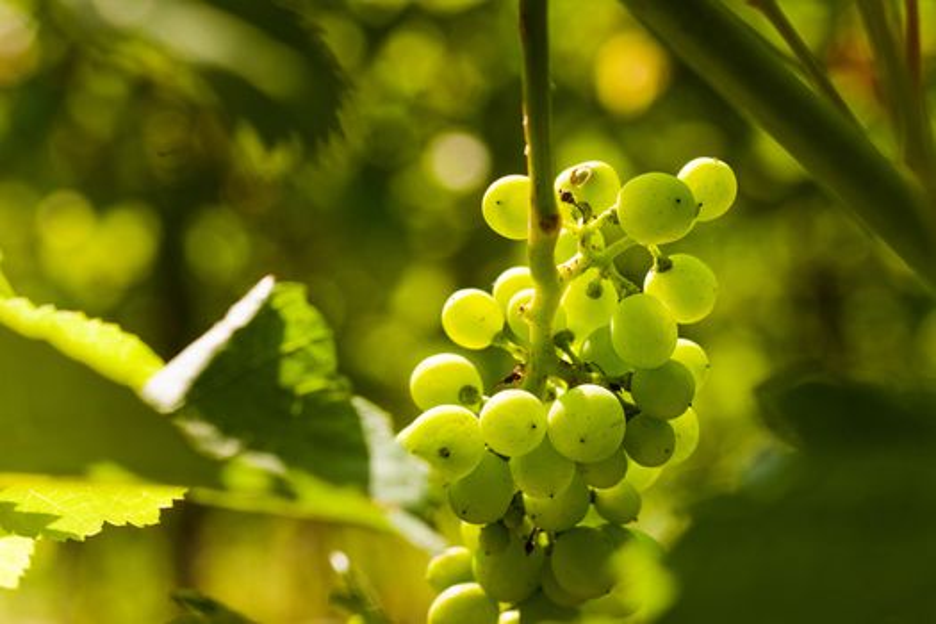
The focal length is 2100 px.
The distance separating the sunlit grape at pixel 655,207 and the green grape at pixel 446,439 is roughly 0.057 m.
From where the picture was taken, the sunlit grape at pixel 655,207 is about 0.387 m away.
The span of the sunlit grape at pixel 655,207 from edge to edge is 0.013 m.
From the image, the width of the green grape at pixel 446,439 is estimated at 0.012 m.
